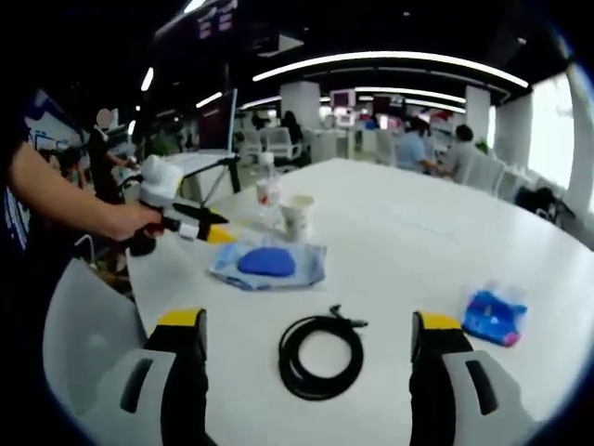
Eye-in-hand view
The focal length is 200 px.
**Question:** Need the closer of the spot at pixel x=224, y=370 and the pack at x=269, y=264 to the camera.
**Answer:** the spot at pixel x=224, y=370

**Question:** Depth of the spot at pixel x=416, y=155 from the viewer in millimetres? A rough figure will do.
**Answer:** approximately 1813 mm

**Question:** Which object, the spot at pixel x=393, y=96 or the spot at pixel x=408, y=373, has more distance to the camera?
**Answer:** the spot at pixel x=393, y=96

